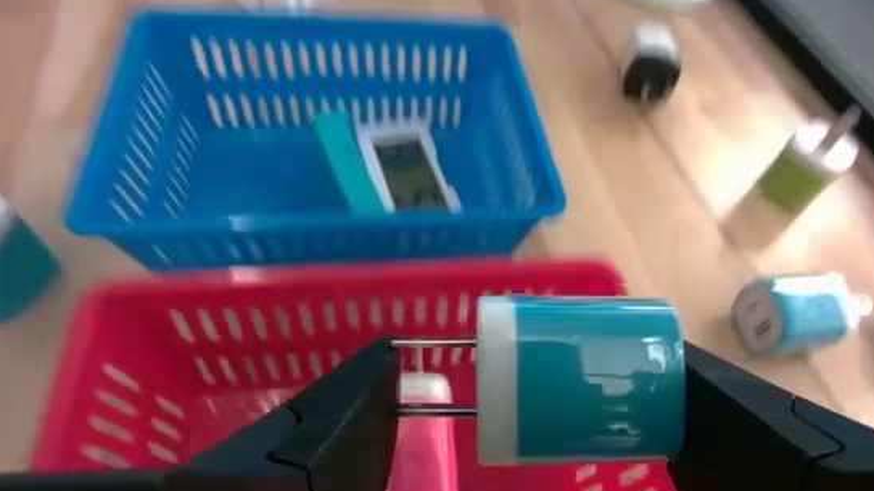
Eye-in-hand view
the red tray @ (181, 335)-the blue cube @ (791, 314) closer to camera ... red tray
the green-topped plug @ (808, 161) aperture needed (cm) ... 2.9
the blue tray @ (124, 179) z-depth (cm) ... 17.6
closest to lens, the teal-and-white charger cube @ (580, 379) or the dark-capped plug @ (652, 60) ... teal-and-white charger cube
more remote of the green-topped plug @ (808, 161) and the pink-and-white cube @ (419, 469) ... green-topped plug
